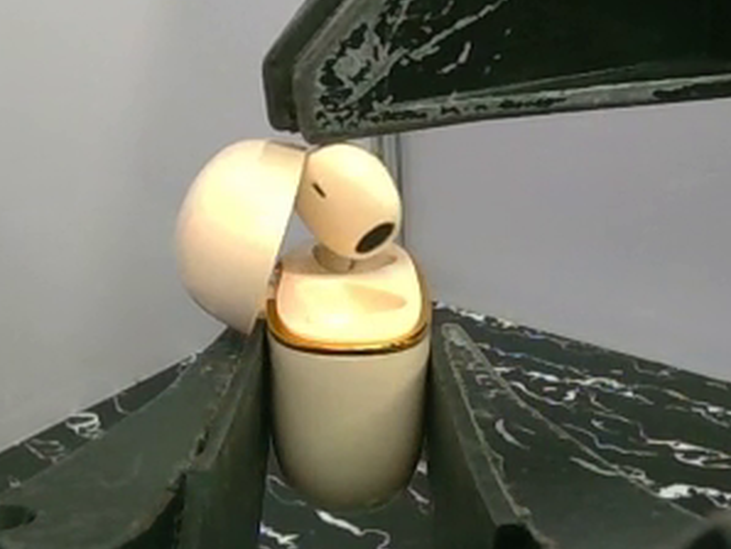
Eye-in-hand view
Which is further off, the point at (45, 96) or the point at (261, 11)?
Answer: the point at (261, 11)
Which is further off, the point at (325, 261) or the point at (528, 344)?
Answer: the point at (528, 344)
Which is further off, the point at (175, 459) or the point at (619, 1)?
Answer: the point at (619, 1)
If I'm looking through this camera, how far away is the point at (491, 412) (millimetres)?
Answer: 106 mm
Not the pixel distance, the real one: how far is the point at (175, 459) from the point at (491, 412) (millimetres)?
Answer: 35 mm
